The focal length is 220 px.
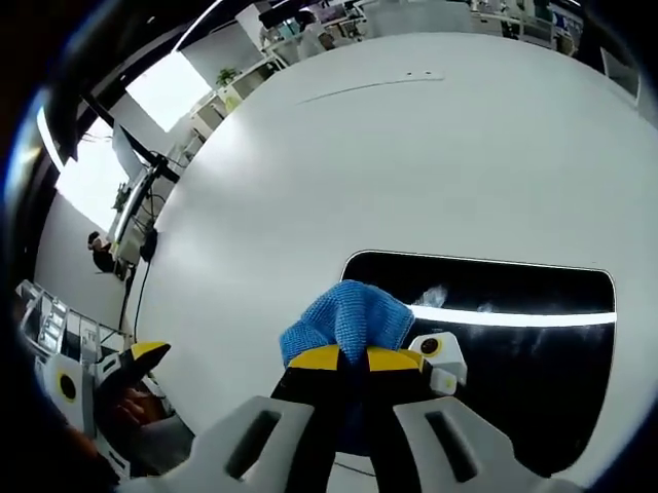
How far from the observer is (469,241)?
0.454 ft

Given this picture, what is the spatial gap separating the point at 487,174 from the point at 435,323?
0.457 feet

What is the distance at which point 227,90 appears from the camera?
2.563 m

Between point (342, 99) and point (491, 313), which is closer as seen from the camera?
point (491, 313)

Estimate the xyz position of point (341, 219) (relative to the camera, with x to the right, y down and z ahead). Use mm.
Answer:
(0, -27, 191)

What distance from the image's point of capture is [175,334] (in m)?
0.222

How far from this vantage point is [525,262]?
0.111 meters

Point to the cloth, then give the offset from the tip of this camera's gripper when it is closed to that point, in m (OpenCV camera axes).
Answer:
(344, 318), offset (-0.010, -0.021, -0.024)

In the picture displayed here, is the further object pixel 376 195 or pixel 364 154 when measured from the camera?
pixel 364 154

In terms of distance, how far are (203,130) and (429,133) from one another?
510.8cm

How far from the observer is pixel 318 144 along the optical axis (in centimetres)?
26.4

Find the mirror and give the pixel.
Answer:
(514,329)

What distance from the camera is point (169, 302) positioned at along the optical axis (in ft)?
0.846

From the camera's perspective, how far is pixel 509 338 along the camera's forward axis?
3.80 inches

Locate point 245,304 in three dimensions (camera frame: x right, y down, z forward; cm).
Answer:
(-9.5, 5.4, 19.3)

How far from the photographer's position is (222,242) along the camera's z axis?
0.821 ft

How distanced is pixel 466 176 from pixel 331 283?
0.494 feet

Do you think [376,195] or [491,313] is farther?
[376,195]

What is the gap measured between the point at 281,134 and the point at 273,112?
0.494ft
